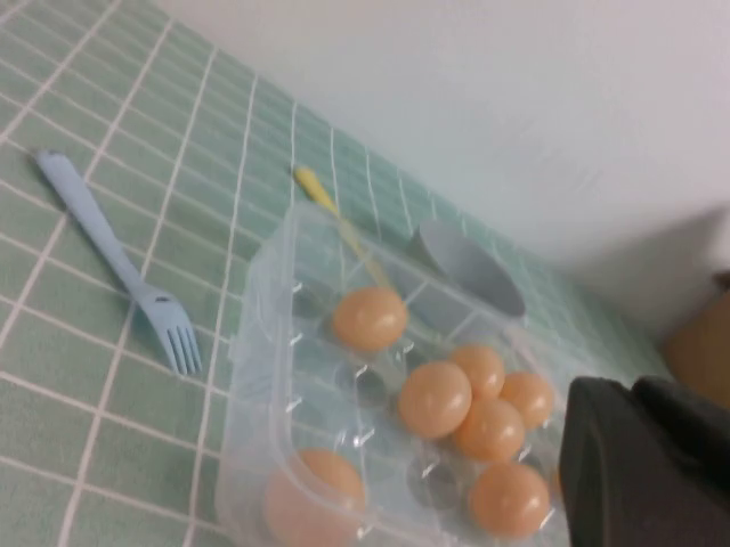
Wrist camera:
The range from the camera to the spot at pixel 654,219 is 93 cm.
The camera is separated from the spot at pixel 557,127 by 82 cm.
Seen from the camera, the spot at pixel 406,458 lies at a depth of 40 cm.
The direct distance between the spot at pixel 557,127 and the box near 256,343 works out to 60 cm.
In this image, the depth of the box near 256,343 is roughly 34 cm.
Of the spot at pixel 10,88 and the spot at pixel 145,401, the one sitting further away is the spot at pixel 10,88.
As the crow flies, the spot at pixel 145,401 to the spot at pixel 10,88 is 23 cm.
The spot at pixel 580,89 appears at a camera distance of 79 cm.
